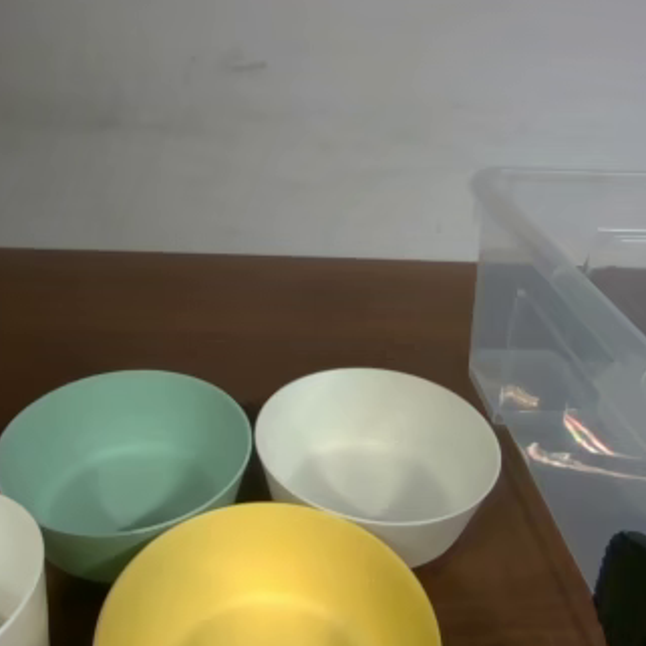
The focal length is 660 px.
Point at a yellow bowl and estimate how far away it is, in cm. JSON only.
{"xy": [266, 608], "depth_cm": 28.3}
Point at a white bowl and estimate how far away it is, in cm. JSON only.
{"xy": [379, 451], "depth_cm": 37.8}
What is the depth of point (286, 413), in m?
0.360
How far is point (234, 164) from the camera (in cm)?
58.3
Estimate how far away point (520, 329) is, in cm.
36.2
